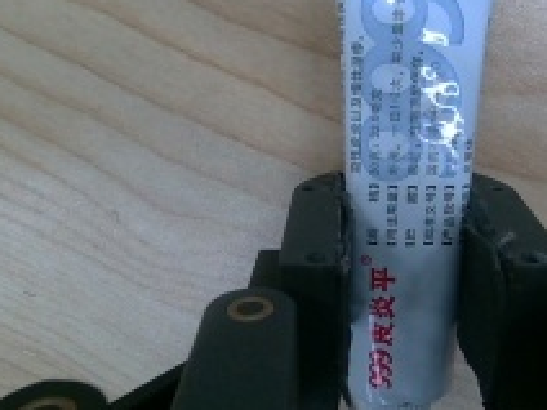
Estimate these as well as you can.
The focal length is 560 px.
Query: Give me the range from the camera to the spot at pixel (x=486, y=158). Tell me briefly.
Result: 98mm from the camera.
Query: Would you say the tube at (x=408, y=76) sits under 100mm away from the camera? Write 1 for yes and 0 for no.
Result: 1
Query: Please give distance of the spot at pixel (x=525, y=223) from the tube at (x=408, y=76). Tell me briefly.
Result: Close to 26mm.
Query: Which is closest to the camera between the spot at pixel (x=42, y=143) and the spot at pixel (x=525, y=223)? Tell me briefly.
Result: The closer one is the spot at pixel (x=525, y=223).
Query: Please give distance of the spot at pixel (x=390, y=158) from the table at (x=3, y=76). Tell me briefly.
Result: 75mm or so.
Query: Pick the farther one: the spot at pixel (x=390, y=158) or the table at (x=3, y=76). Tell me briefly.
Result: It's the table at (x=3, y=76).
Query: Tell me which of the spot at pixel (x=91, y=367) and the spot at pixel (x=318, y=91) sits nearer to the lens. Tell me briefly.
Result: the spot at pixel (x=318, y=91)
